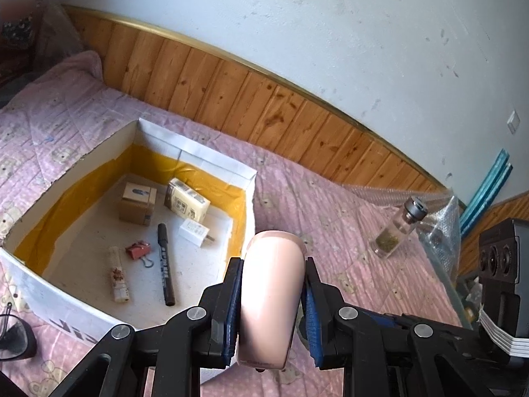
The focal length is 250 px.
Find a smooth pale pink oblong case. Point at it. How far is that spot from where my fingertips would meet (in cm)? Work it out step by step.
Where the fingertips would meet: at (268, 265), depth ≈ 13.1 cm
Smooth pale pink oblong case: at (273, 265), depth ≈ 8.9 cm
Ahead = object depth − fingertip depth = 8.9 − 13.1 = -4.2 cm
Right of the fingertips ≈ 0.2 cm
Down from the fingertips ≈ -1.1 cm
Straight-line distance = √(ahead² + right² + down²) = √((-4.2)² + 0.2² + (-1.1)²) = 4.3 cm
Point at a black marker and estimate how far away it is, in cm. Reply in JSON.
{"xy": [169, 295], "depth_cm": 28.6}
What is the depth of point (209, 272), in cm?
35.8
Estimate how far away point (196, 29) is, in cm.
57.1
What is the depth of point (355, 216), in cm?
75.6
